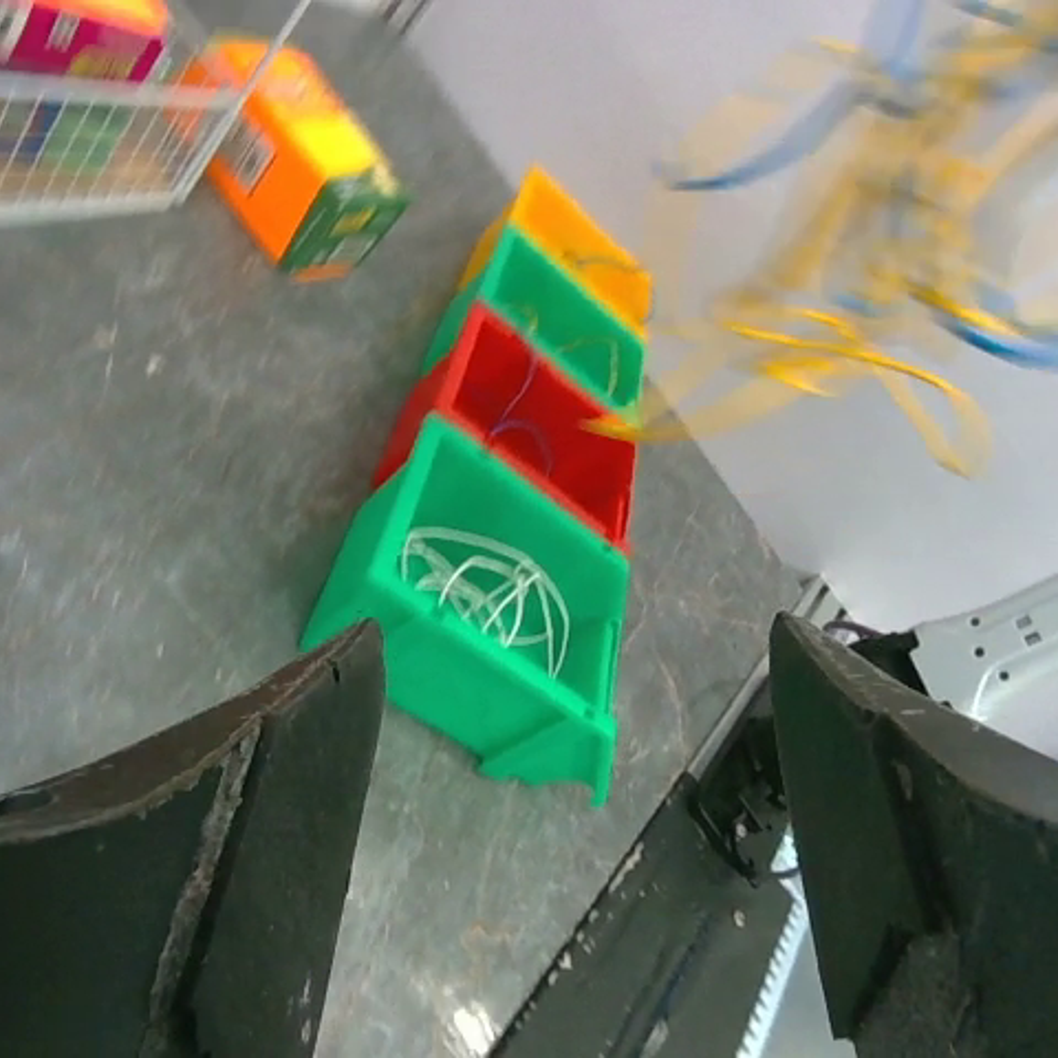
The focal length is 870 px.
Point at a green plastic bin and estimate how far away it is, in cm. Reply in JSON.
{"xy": [536, 726], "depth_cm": 41.0}
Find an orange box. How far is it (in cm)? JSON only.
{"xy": [300, 170], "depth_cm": 50.0}
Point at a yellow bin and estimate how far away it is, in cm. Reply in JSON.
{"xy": [552, 219], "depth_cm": 72.0}
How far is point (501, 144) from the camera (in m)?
0.896
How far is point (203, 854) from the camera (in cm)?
7.9
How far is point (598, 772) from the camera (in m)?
0.430
